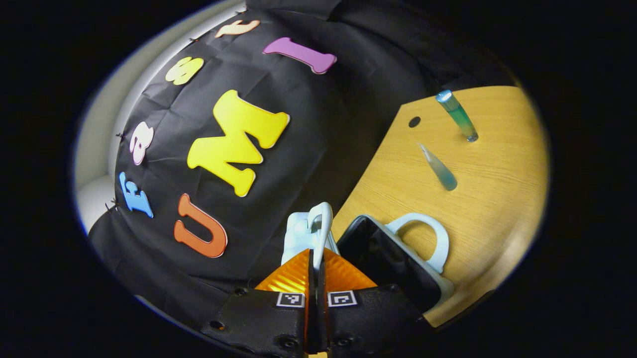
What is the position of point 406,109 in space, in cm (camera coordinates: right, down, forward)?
(37.5, -34.0, 52.2)

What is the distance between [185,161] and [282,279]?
633 millimetres

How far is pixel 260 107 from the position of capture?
0.450 metres

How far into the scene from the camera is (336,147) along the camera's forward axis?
511mm

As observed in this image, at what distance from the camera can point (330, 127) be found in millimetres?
491

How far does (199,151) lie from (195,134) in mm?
81

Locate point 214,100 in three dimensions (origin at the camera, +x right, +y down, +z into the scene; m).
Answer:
(-0.383, -0.339, 0.421)

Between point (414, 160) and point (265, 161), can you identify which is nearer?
point (414, 160)

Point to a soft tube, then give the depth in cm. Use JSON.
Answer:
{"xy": [438, 169], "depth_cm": 19.3}

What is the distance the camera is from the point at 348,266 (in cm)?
9.9

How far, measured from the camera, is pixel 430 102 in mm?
400

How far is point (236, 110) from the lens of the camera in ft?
1.445

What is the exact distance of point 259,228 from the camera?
1.764 ft

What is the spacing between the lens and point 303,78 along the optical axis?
437mm

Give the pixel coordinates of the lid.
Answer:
[303,236]

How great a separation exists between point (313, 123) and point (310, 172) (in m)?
0.183

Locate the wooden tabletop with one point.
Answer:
(487,199)

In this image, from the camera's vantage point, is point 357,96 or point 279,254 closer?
point 357,96

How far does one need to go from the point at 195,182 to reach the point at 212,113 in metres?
0.301

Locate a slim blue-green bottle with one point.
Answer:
(458, 117)

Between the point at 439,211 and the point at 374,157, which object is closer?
the point at 439,211
